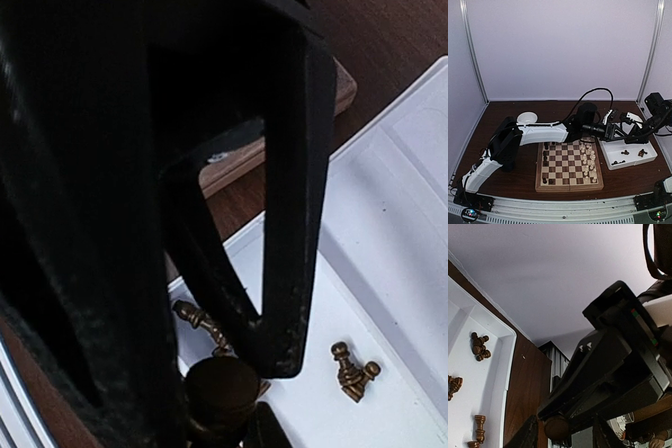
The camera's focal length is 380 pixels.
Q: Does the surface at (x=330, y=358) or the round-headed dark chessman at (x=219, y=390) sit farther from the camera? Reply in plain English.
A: The farther one is the surface at (x=330, y=358).
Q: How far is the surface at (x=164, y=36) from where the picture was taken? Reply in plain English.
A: I'd estimate 6.2 cm.
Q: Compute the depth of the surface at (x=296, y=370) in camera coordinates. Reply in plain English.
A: About 8.5 cm.
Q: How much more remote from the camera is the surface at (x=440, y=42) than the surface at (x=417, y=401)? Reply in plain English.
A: About 3.7 cm further away.
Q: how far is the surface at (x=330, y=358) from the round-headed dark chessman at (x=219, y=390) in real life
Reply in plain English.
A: I get 17.9 cm.
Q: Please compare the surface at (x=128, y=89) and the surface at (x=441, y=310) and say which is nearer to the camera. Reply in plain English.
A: The surface at (x=128, y=89).
